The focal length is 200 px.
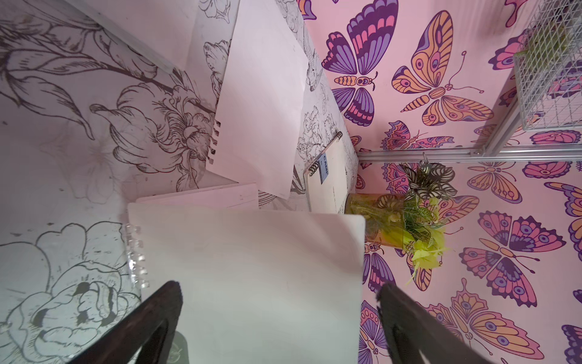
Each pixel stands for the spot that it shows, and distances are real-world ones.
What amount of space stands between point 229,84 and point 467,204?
803mm

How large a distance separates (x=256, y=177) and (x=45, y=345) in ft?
0.66

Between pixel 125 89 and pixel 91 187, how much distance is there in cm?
6.6

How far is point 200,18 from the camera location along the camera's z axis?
19.2 cm

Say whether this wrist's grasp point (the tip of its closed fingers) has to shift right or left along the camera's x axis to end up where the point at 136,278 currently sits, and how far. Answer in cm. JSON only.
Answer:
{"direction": "left", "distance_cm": 10.6}

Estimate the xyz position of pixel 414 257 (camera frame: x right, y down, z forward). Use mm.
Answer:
(333, 186, 510)

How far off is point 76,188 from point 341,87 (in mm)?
568

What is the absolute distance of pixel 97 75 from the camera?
0.425 ft

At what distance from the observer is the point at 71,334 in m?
0.12

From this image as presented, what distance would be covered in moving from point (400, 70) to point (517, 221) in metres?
0.55

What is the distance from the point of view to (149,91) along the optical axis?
156 millimetres

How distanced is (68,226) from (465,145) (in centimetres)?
93.3

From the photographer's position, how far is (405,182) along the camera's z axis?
76.1 centimetres

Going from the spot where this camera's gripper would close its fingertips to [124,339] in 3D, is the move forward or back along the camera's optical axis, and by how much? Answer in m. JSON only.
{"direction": "back", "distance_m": 0.037}

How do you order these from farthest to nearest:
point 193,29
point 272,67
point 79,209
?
point 272,67 → point 193,29 → point 79,209

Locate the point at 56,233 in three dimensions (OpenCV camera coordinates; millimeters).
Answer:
(-126, 29, 114)

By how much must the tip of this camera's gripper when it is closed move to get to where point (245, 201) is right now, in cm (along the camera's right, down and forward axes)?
(-4.4, -2.4, 15.3)

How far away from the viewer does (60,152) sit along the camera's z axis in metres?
0.12

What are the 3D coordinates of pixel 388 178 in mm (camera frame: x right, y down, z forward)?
(418, -1, 795)

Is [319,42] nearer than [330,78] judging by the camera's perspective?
Yes

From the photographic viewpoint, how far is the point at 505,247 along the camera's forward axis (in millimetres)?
582

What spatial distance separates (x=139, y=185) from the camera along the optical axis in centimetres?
15.0

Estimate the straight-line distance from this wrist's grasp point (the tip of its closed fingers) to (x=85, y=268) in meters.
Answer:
0.12

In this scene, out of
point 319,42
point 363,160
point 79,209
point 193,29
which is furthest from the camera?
point 363,160

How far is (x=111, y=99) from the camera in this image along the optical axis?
5.34 inches

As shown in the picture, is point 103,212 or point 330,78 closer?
point 103,212

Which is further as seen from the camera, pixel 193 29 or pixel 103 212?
pixel 193 29
